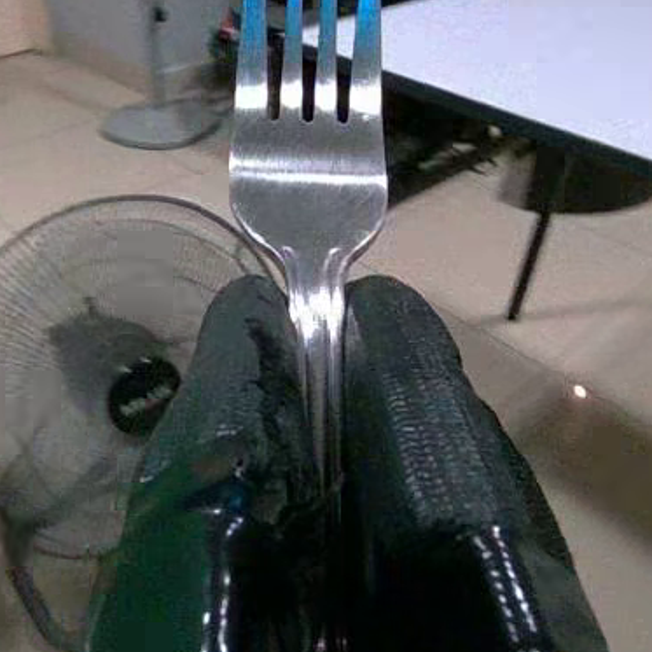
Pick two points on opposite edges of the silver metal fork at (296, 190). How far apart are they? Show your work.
True span ≈ 2.4 cm
Edges: (231, 190), (387, 190)
Apparent span = 387 - 231 = 156 px
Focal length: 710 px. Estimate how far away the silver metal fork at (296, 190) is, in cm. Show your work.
Distance = focal length × true span / apparent span = 710 × 2.4 / 156 = 10.9 cm
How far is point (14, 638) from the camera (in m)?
0.857
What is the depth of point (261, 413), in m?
0.067
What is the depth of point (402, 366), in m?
0.071
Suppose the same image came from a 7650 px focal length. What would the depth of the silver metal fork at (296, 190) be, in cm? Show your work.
Distance = focal length × true span / apparent span = 7650 × 2.4 / 156 = 117.7 cm
